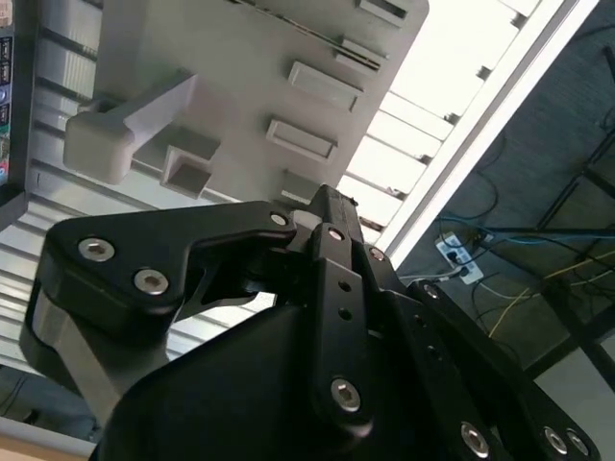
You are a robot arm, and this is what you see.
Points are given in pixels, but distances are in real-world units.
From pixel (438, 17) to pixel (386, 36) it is 4.0 centimetres.
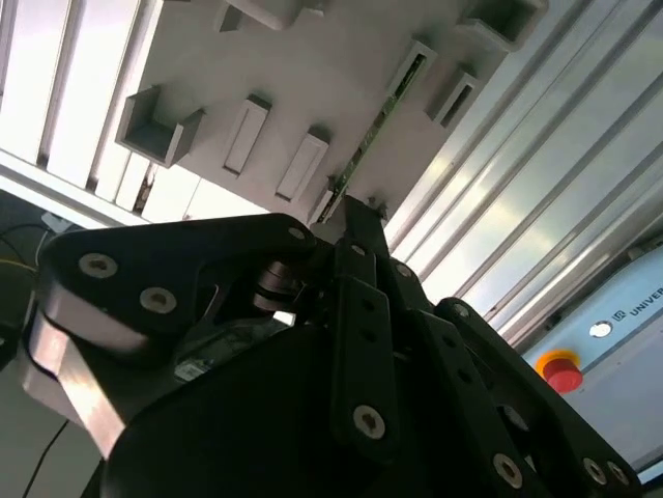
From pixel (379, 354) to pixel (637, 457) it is 51.3 centimetres.
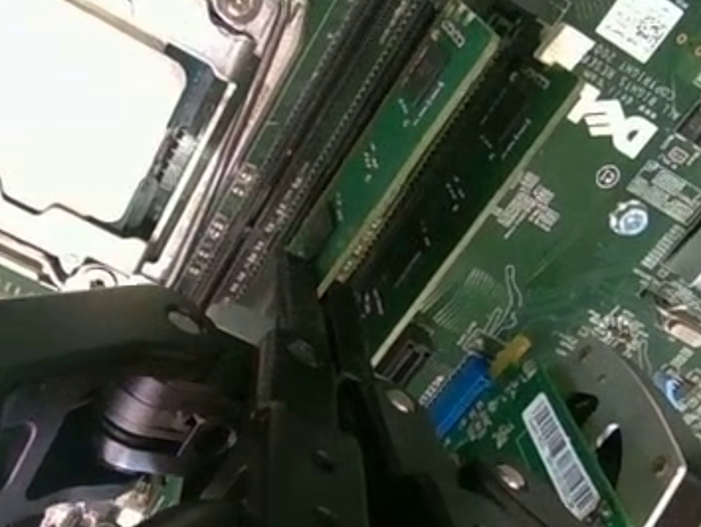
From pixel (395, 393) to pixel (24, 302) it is 6.5 centimetres.
